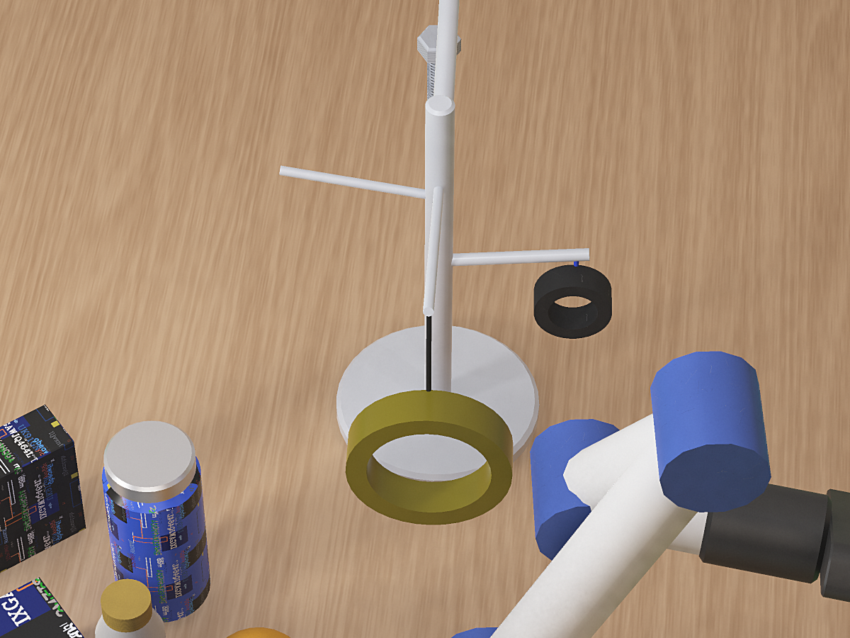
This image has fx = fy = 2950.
- Say which is more distant from the camera: the spot at pixel (782, 92) or the jar at pixel (157, 515).
A) the jar at pixel (157, 515)
B) the spot at pixel (782, 92)
- B) the spot at pixel (782, 92)
- Need depth of the spot at pixel (227, 112) from the camera.
A) 121 centimetres
B) 219 centimetres
- B) 219 centimetres
- Distance of the spot at pixel (728, 509) from the lens?
A) 761 centimetres
B) 153 centimetres
C) 261 centimetres
D) 446 centimetres
- B) 153 centimetres
- Looking at this photo, what's the depth of the spot at pixel (108, 600)?
A) 78 centimetres
B) 176 centimetres
C) 117 centimetres
D) 52 centimetres
- B) 176 centimetres
- What is the Euclidean distance between the spot at pixel (728, 509) and the jar at pixel (157, 515)?
A) 116 centimetres
B) 69 centimetres
C) 41 centimetres
- C) 41 centimetres
- Please estimate how far the spot at pixel (108, 600) lies from the spot at pixel (66, 524).
A) 11 centimetres
B) 16 centimetres
C) 24 centimetres
- B) 16 centimetres
- Say how far the spot at pixel (193, 198) is from the spot at pixel (22, 525).
A) 15 centimetres
B) 34 centimetres
- B) 34 centimetres
- Along the viewing direction, how far away is the spot at pixel (22, 525)?
A) 106 centimetres
B) 189 centimetres
- B) 189 centimetres
